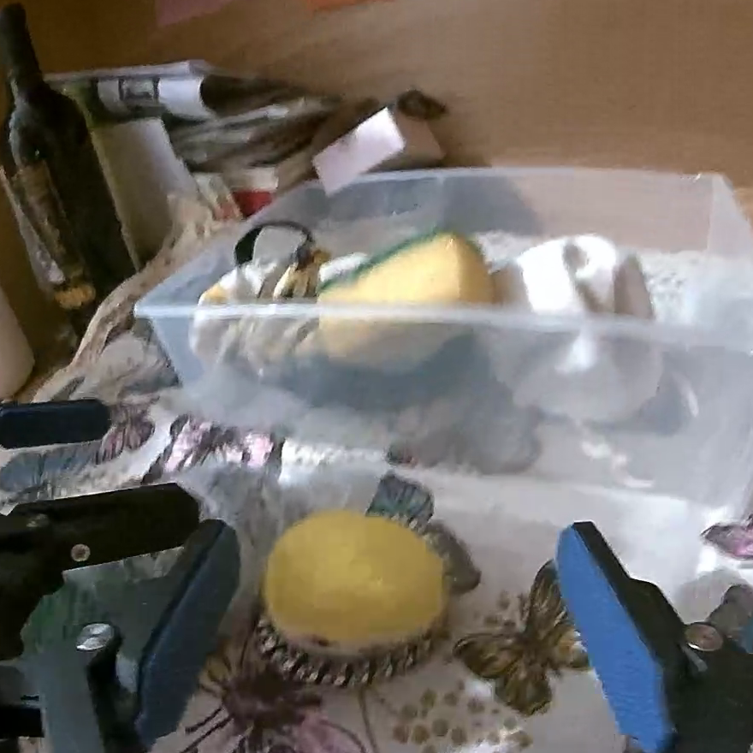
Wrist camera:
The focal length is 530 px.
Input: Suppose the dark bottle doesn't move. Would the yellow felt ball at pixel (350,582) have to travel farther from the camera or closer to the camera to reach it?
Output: farther
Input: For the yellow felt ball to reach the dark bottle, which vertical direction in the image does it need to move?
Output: up
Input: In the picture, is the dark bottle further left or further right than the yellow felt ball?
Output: left
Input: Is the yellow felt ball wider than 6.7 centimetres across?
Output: No
